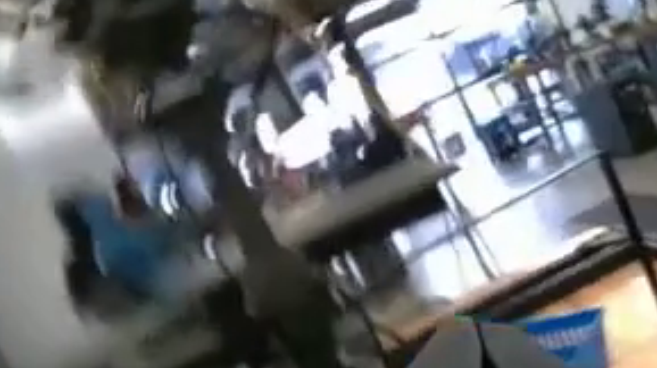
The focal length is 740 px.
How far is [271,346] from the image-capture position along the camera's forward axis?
2.528 feet

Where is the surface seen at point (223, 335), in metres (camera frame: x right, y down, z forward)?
(-0.148, 0.220, 1.092)

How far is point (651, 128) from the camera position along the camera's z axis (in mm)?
4028

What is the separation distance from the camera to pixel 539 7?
4.268 metres

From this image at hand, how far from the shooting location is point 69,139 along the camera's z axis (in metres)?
4.411

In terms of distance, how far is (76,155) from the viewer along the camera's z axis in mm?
4408

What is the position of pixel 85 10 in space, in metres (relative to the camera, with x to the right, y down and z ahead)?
(-0.143, -0.104, 0.468)

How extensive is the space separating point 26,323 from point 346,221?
3.953 m

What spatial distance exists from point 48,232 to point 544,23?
3107mm

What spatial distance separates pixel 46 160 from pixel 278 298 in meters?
3.983

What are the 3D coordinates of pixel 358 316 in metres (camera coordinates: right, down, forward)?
(0.034, 0.142, 0.789)

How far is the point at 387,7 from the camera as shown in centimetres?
456.3

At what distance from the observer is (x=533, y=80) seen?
429.5cm

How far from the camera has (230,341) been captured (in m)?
1.086

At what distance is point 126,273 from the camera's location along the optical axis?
12.817 ft

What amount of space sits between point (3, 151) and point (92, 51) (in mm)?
4333
